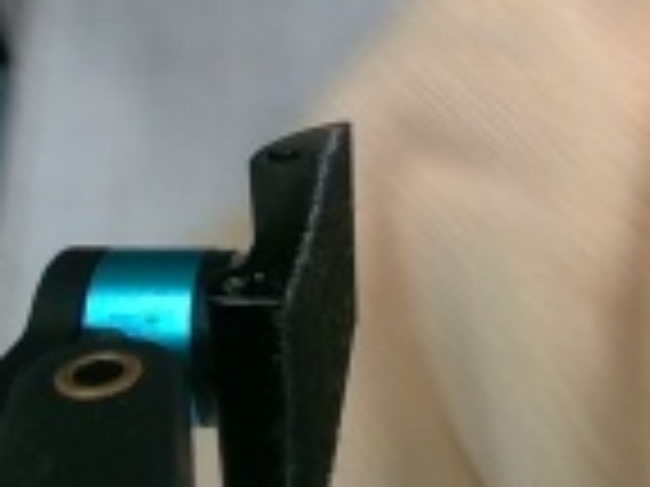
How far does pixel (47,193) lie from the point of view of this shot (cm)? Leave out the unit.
23.2
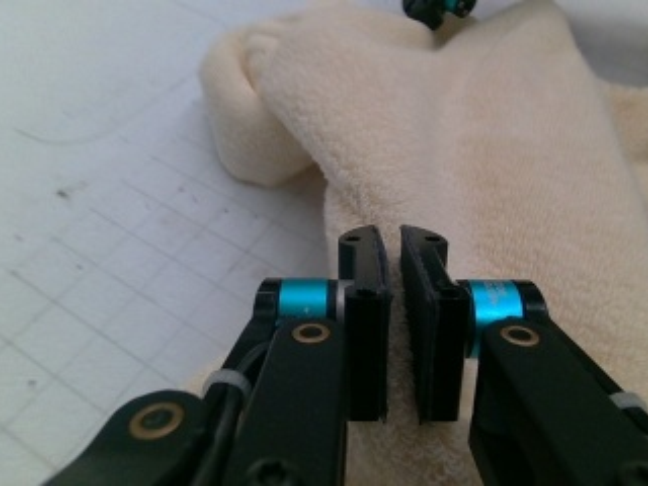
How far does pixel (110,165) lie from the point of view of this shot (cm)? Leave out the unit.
21.9
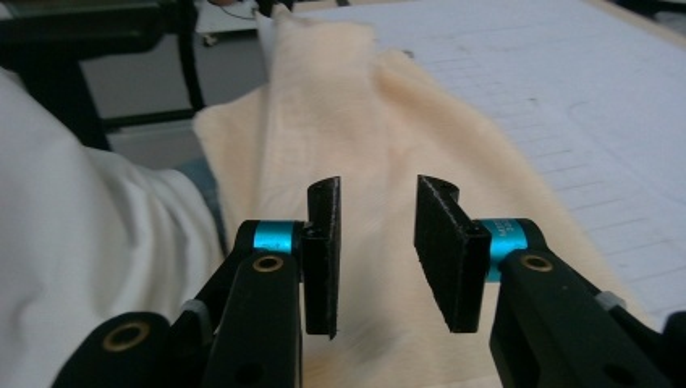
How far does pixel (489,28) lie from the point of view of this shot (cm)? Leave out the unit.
48.3
